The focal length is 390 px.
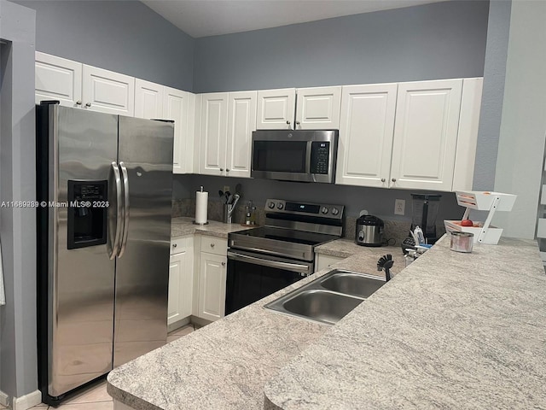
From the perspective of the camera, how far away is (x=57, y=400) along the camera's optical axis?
2.33 m

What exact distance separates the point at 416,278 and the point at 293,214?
2499 millimetres

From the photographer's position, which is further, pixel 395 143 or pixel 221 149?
pixel 221 149

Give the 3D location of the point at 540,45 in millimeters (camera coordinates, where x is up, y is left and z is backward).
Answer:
(957, -1609, -2350)

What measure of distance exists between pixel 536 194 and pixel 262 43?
264 cm

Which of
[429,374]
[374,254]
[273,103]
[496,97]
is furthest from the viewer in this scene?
[273,103]

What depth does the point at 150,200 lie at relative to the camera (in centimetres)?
273

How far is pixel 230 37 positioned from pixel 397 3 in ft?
5.38

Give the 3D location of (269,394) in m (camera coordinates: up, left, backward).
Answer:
(-0.26, 0.01, -0.53)

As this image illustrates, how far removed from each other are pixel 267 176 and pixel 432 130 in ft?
4.36

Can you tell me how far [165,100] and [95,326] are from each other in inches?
76.5

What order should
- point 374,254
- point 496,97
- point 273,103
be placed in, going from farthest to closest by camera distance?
point 273,103 > point 374,254 > point 496,97

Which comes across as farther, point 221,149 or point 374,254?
point 221,149

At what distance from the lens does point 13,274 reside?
7.13ft

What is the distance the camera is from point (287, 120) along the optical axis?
10.6 feet

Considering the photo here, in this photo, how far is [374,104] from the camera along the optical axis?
290 centimetres

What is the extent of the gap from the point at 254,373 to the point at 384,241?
7.82 feet

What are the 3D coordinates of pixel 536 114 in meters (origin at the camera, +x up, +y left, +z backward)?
(0.54, -1.59, -2.36)

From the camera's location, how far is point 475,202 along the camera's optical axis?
1.76 meters

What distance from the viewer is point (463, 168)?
8.60 feet

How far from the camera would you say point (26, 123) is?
214 cm

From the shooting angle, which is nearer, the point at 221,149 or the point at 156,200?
the point at 156,200

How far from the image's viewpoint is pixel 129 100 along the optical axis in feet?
10.2
